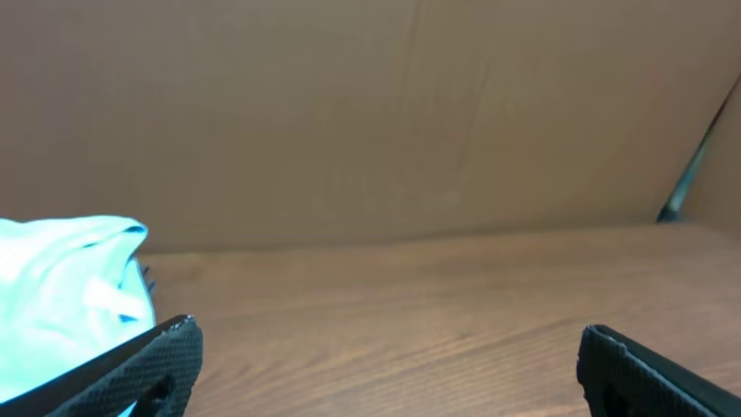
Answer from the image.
[request] Find the left/right offset of the garment at [75, 298] relative to the tips of the gripper.
[reply] That's 253 mm left.
[request] Estimate depth: the garment at [75, 298].
[reply] About 313 mm.
